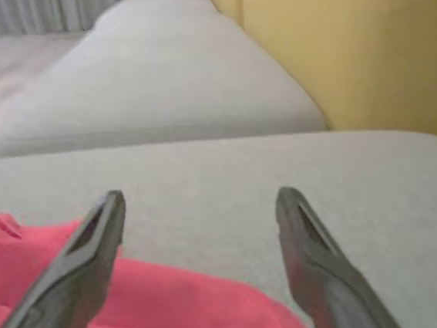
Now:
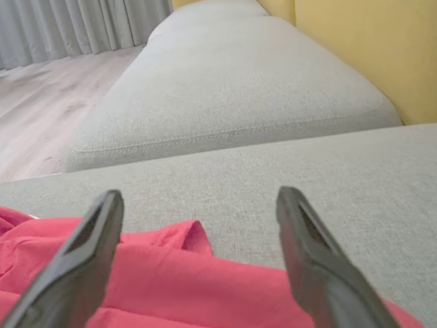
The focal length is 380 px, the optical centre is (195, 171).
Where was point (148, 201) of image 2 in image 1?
[65, 194]
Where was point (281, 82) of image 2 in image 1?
[218, 80]
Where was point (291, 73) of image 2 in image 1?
[229, 73]
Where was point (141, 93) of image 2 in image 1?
[76, 81]
